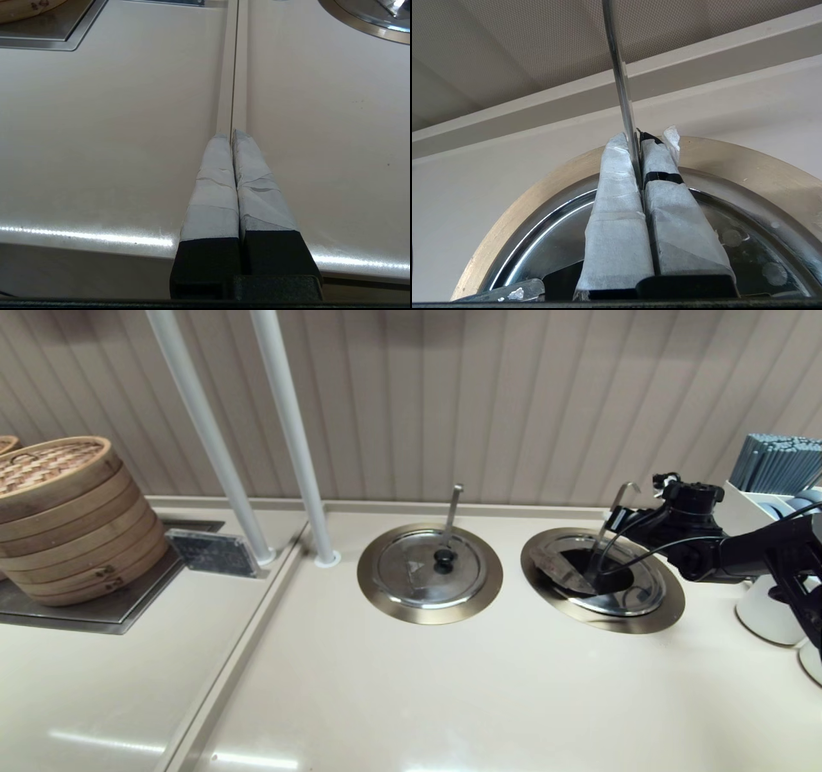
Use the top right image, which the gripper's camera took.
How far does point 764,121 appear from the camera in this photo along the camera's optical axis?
0.603ft

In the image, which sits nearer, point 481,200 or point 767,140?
point 767,140

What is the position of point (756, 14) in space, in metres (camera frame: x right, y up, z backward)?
(0.095, 0.094, -0.188)

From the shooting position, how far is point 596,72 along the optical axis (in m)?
0.24

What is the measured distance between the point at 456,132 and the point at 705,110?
0.24m

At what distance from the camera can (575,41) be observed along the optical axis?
203 mm

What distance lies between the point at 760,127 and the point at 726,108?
0.03 meters

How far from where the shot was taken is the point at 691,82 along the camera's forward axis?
0.703 ft

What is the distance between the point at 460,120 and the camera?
27.5cm

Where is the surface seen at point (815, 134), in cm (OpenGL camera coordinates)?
(12.0, 1.2, -16.7)

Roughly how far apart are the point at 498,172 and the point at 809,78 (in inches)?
10.32

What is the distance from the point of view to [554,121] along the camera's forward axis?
0.845ft

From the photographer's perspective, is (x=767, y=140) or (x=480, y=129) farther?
(x=480, y=129)

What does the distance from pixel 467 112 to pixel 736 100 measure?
0.25m

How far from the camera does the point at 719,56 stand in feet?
0.64

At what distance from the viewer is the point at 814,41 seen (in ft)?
0.60

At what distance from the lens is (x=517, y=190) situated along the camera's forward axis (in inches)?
9.61

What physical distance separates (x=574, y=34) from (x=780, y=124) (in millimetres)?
153

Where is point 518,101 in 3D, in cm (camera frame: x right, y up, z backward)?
(-8.8, 4.8, -24.8)

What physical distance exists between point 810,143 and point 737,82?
0.07 m
